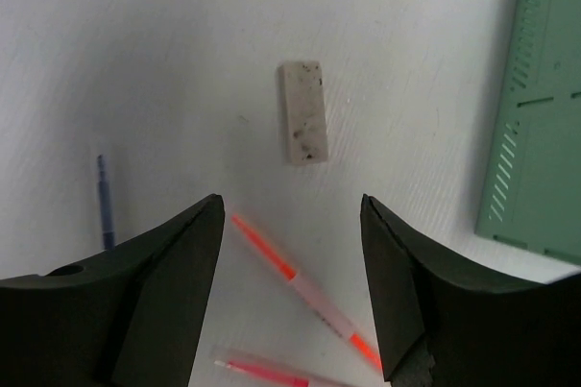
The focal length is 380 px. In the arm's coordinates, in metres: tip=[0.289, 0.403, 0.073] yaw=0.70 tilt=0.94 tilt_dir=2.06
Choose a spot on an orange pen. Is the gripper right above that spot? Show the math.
Orange pen: at (295, 278)
Where the gripper would land: (267, 195)
Gap right in the image ≈ 0.016 m
Gap up in the image ≈ -0.046 m
Image right, in the arm's axes = (cos(yaw), sin(yaw)) = (cos(0.70), sin(0.70)) = (0.765, 0.644)
Image up, in the arm's axes = (-sin(yaw), cos(yaw)) = (-0.644, 0.765)
Move = gap right × image right + gap up × image up = 0.016 × (0.765, 0.644) + (-0.046) × (-0.644, 0.765) = (0.042, -0.025) m
Target = tip + move = (0.289, 0.403) + (0.042, -0.025) = (0.331, 0.378) m
Length of the move = √(0.042² + (-0.025)²) = 0.049 m
Lined up (within 0.02 m)? 0.049 ≥ 0.02, so no
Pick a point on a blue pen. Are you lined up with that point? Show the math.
Blue pen: at (103, 181)
Where the gripper would land: (267, 195)
Gap right in the image ≈ -0.082 m
Gap up in the image ≈ 0.007 m
Image right, in the arm's axes = (cos(yaw), sin(yaw)) = (cos(0.70), sin(0.70)) = (0.765, 0.644)
Image up, in the arm's axes = (-sin(yaw), cos(yaw)) = (-0.644, 0.765)
Move = gap right × image right + gap up × image up = -0.082 × (0.765, 0.644) + 0.007 × (-0.644, 0.765) = (-0.067, -0.047) m
Target = tip + move = (0.289, 0.403) + (-0.067, -0.047) = (0.222, 0.356) m
Length of the move = √((-0.067)² + (-0.047)²) = 0.082 m
Lined up (within 0.02 m)? 0.082 ≥ 0.02, so no
